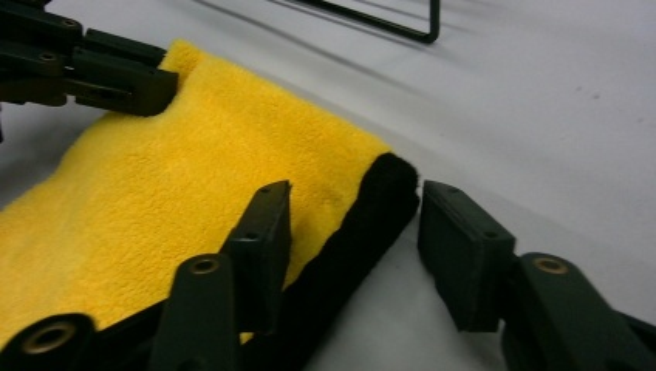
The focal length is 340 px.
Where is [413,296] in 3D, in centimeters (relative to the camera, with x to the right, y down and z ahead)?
(2.7, 3.4, 10.4)

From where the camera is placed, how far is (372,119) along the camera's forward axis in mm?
140

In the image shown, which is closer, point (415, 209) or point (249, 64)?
point (415, 209)

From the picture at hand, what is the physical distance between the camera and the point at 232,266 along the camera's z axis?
67mm

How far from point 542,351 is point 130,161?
0.465 feet

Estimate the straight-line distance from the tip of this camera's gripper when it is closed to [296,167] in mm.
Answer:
24

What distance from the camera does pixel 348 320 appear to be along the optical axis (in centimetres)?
10.3

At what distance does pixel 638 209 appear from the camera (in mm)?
99

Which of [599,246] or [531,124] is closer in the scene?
[599,246]

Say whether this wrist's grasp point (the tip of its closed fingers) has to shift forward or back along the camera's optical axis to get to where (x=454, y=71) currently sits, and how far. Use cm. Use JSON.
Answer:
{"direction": "forward", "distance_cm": 2.8}

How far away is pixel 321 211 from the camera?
10.2 cm

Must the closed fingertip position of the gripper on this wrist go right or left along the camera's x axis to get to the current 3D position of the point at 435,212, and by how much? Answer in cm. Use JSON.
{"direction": "right", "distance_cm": 1.9}

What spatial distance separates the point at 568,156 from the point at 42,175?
24.8 centimetres

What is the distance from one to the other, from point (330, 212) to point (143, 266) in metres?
0.060

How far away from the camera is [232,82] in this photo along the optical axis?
0.153 meters

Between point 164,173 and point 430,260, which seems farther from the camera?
point 164,173

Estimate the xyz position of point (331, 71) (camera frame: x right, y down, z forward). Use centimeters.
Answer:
(0.2, -5.4, 16.0)

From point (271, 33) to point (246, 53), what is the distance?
1.8 cm

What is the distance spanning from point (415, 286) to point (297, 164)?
0.183 ft

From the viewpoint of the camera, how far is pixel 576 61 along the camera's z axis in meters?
0.127

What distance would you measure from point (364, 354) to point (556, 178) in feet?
0.273

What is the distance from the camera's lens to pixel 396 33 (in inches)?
6.26

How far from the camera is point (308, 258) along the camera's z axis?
3.80 inches

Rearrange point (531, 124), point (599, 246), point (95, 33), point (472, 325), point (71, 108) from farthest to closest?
point (71, 108) > point (95, 33) > point (531, 124) > point (599, 246) > point (472, 325)

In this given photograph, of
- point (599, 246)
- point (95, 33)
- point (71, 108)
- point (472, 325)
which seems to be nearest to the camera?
point (472, 325)

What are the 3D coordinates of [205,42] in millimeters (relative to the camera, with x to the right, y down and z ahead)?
(-73, -86, 200)

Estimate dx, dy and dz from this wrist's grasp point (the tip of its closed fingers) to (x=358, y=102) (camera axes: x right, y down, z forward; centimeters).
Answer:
(0.5, -4.3, 3.4)
